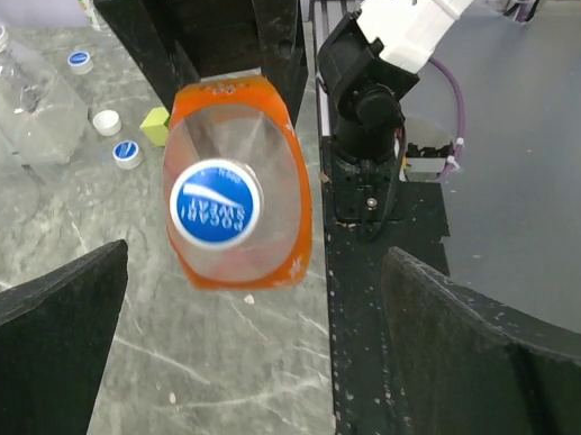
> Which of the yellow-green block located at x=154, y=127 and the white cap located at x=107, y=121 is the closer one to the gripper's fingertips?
the yellow-green block
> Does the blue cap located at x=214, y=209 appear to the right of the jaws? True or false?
false
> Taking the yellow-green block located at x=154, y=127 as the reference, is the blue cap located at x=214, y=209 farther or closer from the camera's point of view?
closer
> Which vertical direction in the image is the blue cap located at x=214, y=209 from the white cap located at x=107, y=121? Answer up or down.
down
